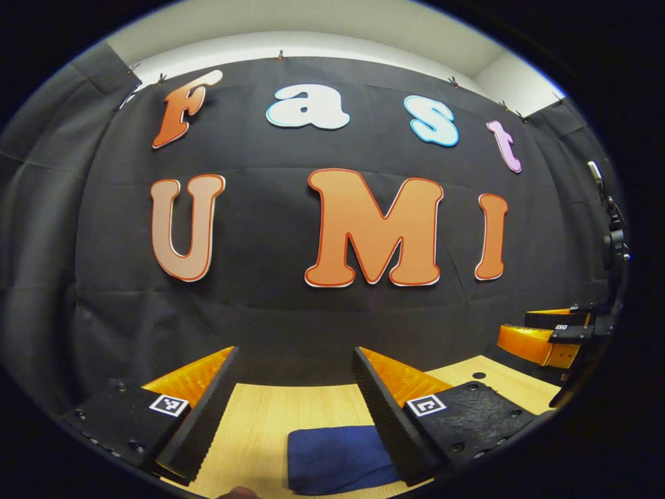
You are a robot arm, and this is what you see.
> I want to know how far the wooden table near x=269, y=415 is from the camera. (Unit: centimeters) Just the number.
41.7
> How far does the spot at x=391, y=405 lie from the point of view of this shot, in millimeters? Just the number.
70
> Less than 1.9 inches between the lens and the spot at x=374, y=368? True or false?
false
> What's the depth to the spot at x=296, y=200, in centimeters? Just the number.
51.6
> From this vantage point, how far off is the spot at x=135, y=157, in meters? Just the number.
0.447
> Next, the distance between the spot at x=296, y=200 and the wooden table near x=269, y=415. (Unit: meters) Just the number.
0.663
